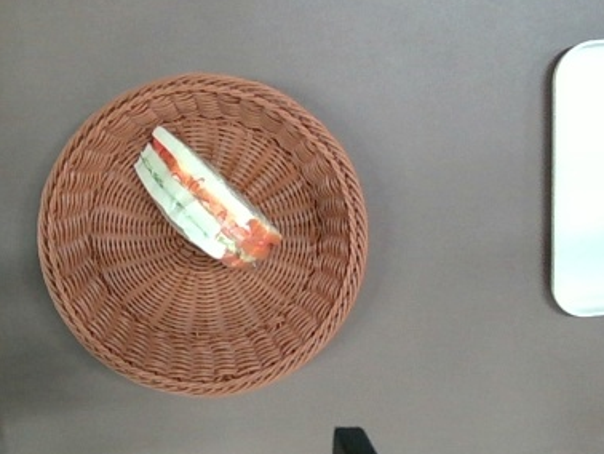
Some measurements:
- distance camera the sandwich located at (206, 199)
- Somewhere near 51.2 centimeters.
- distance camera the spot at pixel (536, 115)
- Somewhere near 60.4 centimeters.
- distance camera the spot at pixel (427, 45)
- Somewhere near 58.5 centimeters.
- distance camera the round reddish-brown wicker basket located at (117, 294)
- Somewhere near 58.2 centimeters.
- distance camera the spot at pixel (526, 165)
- Somewhere near 61.1 centimeters.
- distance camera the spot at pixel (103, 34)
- Somewhere near 55.2 centimeters.
